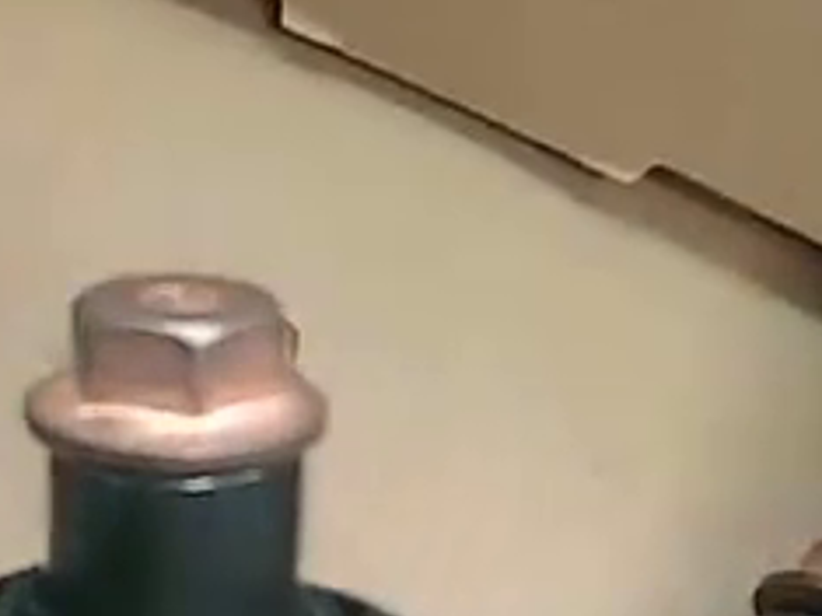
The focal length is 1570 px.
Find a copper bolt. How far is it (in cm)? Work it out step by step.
Location: (187, 379)
Opposite edges: (61, 372), (299, 372)
Apparent size = 299 - 61 = 238 px
Real size ≈ 1.6 cm
Distance from the camera = focal length · real size / apparent size = 1570 · 1.6 / 238 = 10.6 cm
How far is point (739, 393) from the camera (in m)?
0.183
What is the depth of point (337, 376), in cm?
18.1
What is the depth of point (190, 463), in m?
0.097
